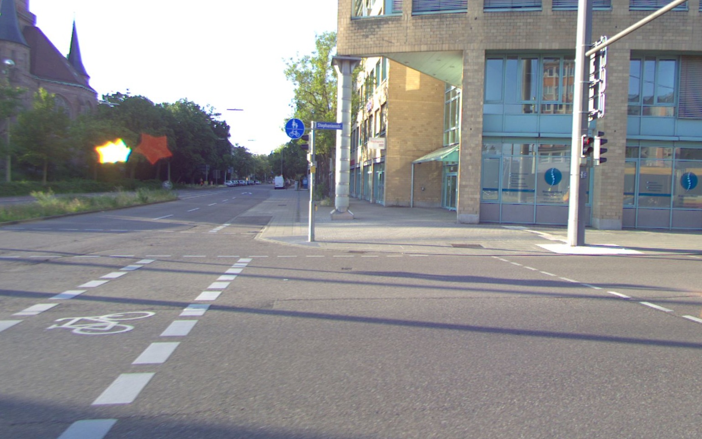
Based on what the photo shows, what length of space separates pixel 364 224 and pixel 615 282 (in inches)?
419

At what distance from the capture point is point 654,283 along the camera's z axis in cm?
772

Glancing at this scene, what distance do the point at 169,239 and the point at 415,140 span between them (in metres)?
19.9

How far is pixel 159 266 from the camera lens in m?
8.42

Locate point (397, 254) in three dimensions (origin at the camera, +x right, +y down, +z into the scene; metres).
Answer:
(1.16, 0.82, 11.20)

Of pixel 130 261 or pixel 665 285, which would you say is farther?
pixel 130 261

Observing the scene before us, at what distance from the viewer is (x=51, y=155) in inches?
1878

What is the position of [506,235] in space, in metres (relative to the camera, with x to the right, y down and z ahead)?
(5.04, 0.50, 14.49)

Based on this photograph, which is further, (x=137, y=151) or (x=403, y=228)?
(x=137, y=151)

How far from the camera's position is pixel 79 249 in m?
10.1

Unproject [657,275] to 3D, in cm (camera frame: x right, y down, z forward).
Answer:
(596, 104, 857)

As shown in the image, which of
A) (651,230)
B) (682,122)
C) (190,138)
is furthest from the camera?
(190,138)

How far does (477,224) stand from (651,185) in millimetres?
7448

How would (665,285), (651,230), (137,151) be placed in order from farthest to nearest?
(137,151) > (651,230) > (665,285)

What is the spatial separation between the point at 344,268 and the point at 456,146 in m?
17.5

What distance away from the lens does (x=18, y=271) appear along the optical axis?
760cm

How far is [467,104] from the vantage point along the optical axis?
58.6 ft

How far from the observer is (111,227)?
15315 millimetres

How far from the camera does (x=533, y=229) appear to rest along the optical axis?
51.3ft

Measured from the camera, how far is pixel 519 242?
43.8 ft

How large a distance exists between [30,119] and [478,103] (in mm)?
46134

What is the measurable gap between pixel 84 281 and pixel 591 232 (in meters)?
14.9

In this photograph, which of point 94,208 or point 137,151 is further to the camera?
point 137,151
